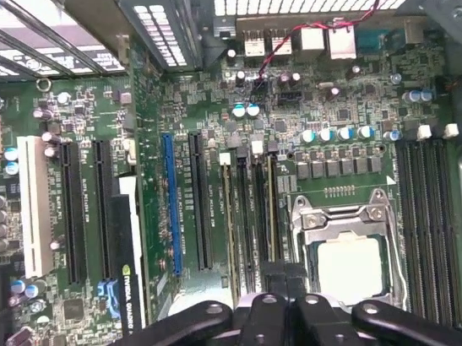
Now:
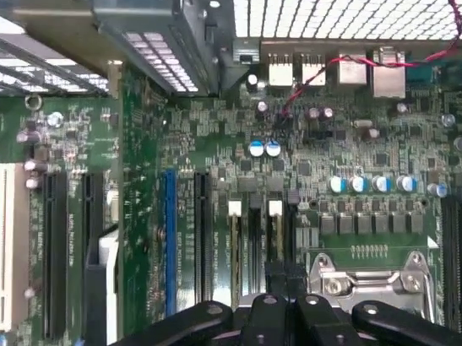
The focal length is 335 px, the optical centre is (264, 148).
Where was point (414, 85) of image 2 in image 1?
[365, 51]
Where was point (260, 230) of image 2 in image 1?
[247, 180]
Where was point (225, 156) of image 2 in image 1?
[213, 120]
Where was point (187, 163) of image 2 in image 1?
[181, 128]
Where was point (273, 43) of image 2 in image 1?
[246, 19]
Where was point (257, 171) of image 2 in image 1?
[240, 131]
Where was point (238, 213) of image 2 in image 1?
[228, 163]
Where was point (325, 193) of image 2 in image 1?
[299, 145]
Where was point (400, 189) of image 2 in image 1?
[361, 137]
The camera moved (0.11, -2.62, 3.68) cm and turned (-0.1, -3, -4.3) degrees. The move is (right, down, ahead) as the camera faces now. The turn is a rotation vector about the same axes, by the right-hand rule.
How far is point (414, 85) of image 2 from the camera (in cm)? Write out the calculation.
Match in image 1: (365, 51)
Lens distortion: small
Without the rotation = (365, 51) rotated by (0.1, 3, 4.3) degrees = (392, 57)
Shift in y = 57 - 85 = -28 px
Pixels from centre = 57 - 148 = -91 px
Depth = (focal length · move down - pixels from centre · move ahead) / shift = (335 · (-2.62) - (-91) · 3.68) / (-28) = (-877.7 - (-334.88)) / (-28) = -542.82 / (-28) = 19.4 cm
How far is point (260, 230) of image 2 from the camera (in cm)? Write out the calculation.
Match in image 1: (247, 180)
Lens distortion: small
Without the rotation = (247, 180) rotated by (0.1, 3, 4.3) degrees = (262, 179)
Shift in y = 179 - 230 = -51 px
Pixels from centre = 179 - 148 = 31 px
Depth = (focal length · move down - pixels from centre · move ahead) / shift = (335 · (-2.62) - 31 · 3.68) / (-51) = (-877.7 - 114.08) / (-51) = -991.78 / (-51) = 19.4 cm
